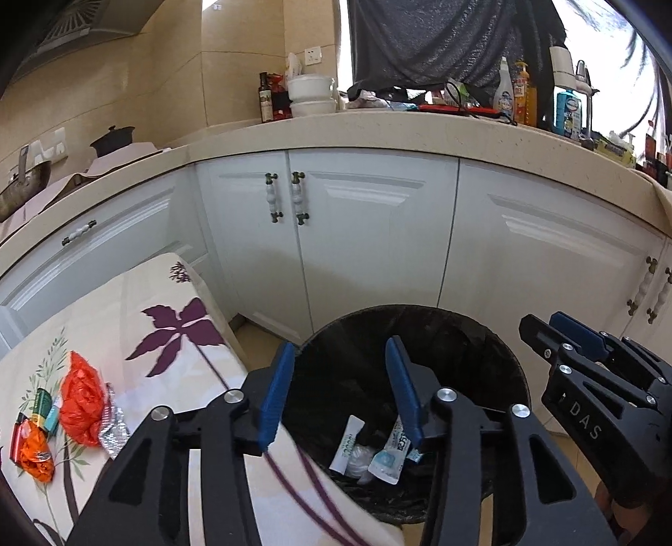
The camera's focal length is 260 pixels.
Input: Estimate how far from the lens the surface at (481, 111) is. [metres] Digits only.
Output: 0.459
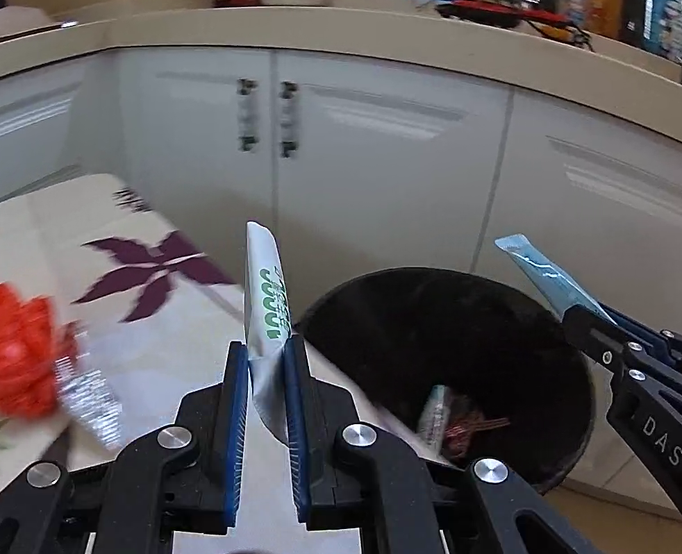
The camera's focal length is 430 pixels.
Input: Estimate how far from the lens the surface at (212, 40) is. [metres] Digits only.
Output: 0.562
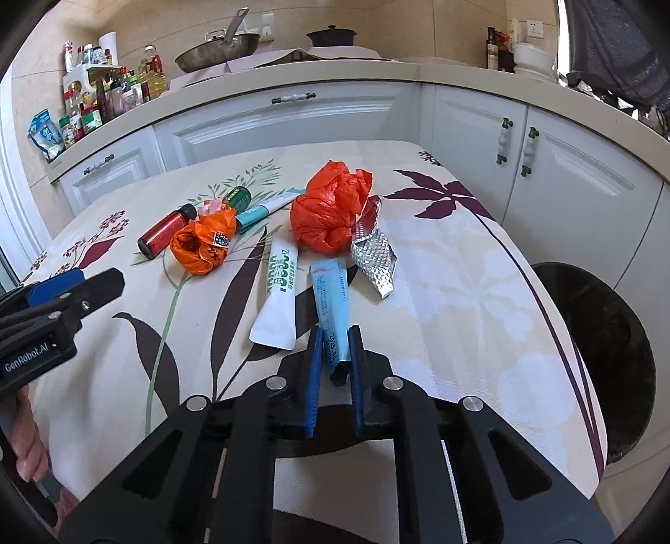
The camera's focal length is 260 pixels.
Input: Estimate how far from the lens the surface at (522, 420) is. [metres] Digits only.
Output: 0.083
